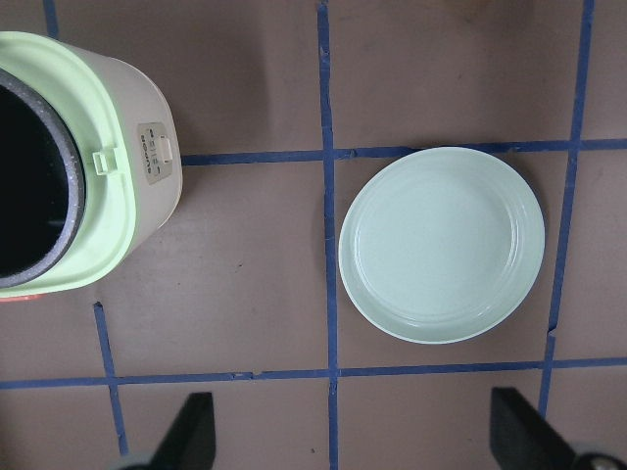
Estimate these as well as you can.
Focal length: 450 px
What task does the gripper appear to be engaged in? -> Possibly approaching tableware to pick it up.
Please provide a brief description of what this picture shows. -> A pale round plate and an open white and light green appliance with a dark interior rest on a brownish surface marked with a grid of blue tape, with two dark gripper fingers visible at the bottom edge.
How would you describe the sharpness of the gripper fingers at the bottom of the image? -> Blurred and out of focus.
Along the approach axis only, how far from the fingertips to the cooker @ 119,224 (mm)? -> 136mm
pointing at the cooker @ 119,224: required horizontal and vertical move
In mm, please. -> Left: 138mm / up: 53mm
